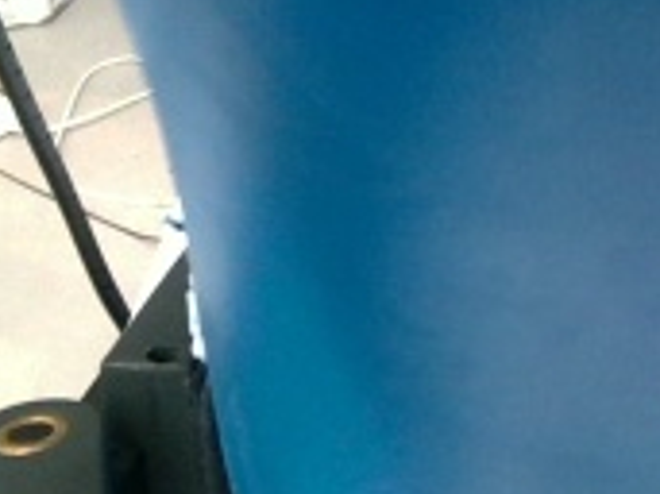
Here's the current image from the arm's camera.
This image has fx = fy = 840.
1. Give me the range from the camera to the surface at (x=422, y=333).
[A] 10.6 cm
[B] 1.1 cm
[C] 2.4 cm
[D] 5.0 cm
D
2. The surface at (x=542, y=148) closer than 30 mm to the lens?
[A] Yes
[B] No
B
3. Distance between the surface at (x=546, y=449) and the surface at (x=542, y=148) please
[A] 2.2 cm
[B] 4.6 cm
A
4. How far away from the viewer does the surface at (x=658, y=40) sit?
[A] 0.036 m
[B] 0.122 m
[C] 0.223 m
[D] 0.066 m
A
